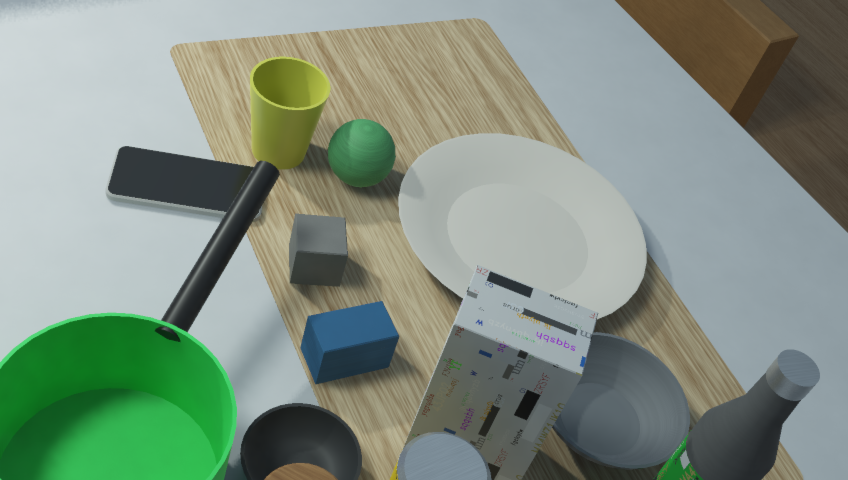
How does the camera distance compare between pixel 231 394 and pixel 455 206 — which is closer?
pixel 231 394

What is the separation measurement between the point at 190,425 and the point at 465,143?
430 mm

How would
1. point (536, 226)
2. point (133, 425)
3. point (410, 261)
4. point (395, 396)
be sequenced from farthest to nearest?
point (536, 226), point (410, 261), point (395, 396), point (133, 425)

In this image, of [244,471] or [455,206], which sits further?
[455,206]

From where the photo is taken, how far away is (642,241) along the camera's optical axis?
1.058 metres

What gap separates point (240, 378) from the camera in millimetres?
874

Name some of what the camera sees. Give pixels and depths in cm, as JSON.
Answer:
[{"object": "box", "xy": [506, 370], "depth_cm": 74.9}, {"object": "ball", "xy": [361, 153], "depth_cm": 100.5}]

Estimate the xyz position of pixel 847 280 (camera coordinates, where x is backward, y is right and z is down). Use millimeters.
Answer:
(-1129, 452, 43)

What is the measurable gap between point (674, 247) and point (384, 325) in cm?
37.1

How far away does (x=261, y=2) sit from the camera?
3.996 ft

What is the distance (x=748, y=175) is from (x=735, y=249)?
13.0 cm

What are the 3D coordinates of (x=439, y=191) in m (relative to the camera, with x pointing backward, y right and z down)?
(-1.062, 0.016, -0.049)

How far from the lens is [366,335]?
34.36 inches

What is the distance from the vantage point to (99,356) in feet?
2.635

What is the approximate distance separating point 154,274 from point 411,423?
0.260m

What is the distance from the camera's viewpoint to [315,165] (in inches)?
41.72

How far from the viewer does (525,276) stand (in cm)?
101.9

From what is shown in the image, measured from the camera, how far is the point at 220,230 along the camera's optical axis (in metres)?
0.830
